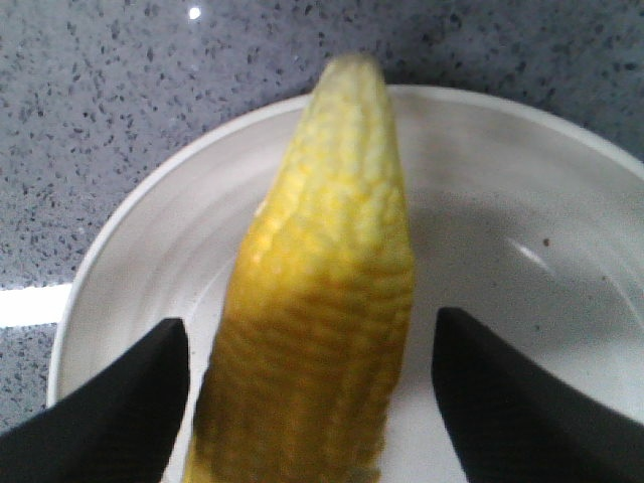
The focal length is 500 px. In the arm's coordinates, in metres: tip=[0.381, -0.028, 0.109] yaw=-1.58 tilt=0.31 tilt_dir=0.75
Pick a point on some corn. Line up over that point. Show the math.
Corn: pixel (300, 379)
Spot straight below the gripper: (312, 341)
Gap right in the image: about 0.002 m
Gap up in the image: about 0.001 m
Image right, in the arm's axes = (cos(yaw), sin(yaw)) = (cos(-1.58), sin(-1.58)) = (-0.009, -1.000)
Image up, in the arm's axes = (-sin(yaw), cos(yaw)) = (1.000, -0.009)
Move = gap right * image right + gap up * image up = 0.002 * (-0.009, -1.000) + 0.001 * (1.000, -0.009) = (0.001, -0.002) m
Goal = tip + move = (0.381, -0.028) + (0.001, -0.002) = (0.382, -0.030) m
Length of the move = sqrt(0.001^2 + (-0.002)^2) = 0.002 m
Already lined up (within 0.02 m)? 0.002 < 0.02, so yes
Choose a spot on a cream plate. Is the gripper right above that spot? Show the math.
Cream plate: pixel (526, 205)
Spot straight below the gripper: (312, 341)
Gap right in the image: about 0.051 m
Gap up in the image: about 0.032 m
Image right, in the arm's axes = (cos(yaw), sin(yaw)) = (cos(-1.58), sin(-1.58)) = (-0.009, -1.000)
Image up, in the arm's axes = (-sin(yaw), cos(yaw)) = (1.000, -0.009)
Move = gap right * image right + gap up * image up = 0.051 * (-0.009, -1.000) + 0.032 * (1.000, -0.009) = (0.032, -0.051) m
Goal = tip + move = (0.381, -0.028) + (0.032, -0.051) = (0.413, -0.079) m
Length of the move = sqrt(0.032^2 + (-0.051)^2) = 0.060 m
Lined up (within 0.02 m)? 0.060 >= 0.02, so no
